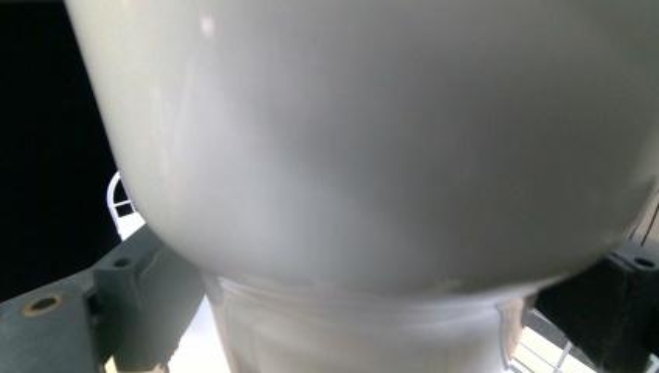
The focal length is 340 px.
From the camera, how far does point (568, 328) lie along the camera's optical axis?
74 millimetres

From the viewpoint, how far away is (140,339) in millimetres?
66

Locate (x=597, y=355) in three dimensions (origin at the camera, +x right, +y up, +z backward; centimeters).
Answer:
(5.5, -3.5, -6.9)

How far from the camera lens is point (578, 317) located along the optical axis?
72 millimetres

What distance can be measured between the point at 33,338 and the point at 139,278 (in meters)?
0.016

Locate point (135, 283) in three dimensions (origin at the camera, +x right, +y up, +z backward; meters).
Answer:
(-0.036, -0.018, -0.063)

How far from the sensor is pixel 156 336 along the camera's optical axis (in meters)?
0.069

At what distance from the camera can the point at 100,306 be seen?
0.065 m

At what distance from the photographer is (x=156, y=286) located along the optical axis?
68mm

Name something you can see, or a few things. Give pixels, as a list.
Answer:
- tumbler (366, 132)

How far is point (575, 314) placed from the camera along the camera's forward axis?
0.237 ft

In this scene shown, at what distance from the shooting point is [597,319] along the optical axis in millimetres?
68
